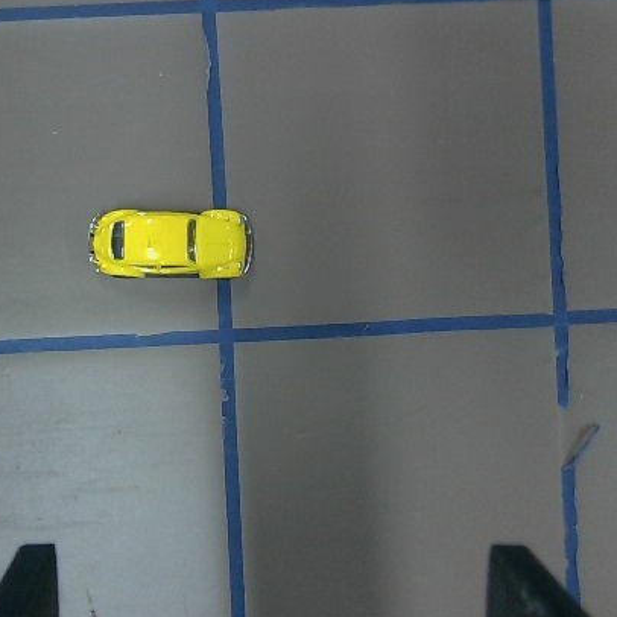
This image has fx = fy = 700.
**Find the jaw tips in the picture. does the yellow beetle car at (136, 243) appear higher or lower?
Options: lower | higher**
higher

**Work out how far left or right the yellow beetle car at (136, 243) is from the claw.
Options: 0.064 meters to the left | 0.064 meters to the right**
0.064 meters to the left

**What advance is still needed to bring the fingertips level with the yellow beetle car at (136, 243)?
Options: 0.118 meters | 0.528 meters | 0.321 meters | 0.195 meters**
0.321 meters

